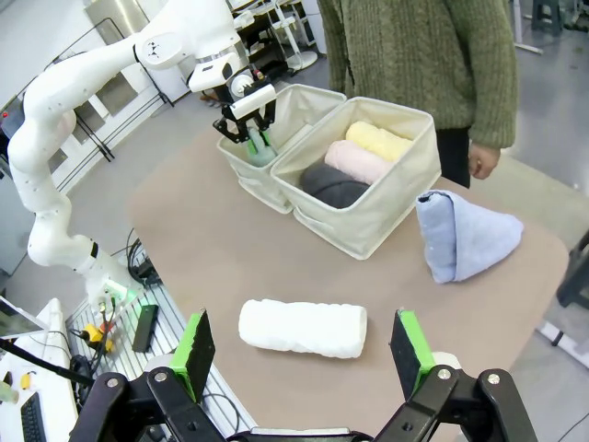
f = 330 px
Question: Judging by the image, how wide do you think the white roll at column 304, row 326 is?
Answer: 8 centimetres.

